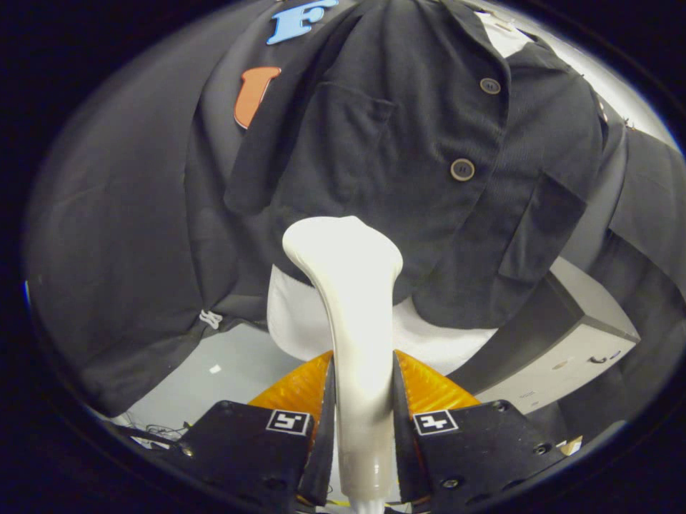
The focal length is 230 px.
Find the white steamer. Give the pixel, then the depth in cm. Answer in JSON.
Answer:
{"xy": [351, 315], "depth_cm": 13.2}

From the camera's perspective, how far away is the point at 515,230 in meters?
0.204

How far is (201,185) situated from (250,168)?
63.4cm

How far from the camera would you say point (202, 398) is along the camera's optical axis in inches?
30.78

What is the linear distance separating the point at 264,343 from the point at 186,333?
1.524 feet

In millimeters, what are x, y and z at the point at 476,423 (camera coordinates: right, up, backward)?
(43, -65, -49)

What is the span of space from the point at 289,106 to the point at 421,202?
188 mm

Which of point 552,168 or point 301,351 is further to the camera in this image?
point 301,351

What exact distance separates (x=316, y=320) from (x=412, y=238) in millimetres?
175

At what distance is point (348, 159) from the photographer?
0.198 metres

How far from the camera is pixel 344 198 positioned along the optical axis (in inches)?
8.58

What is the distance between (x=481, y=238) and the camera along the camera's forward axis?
21.6 centimetres

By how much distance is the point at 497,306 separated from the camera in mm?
251

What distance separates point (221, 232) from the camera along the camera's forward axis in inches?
32.31

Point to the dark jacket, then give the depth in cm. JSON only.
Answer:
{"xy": [404, 157], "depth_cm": 19.1}

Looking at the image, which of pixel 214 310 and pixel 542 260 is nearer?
pixel 542 260

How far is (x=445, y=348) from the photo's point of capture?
295 millimetres

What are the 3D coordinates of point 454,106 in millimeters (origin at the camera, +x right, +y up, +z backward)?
(97, 164, -156)

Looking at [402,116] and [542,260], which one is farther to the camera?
[542,260]
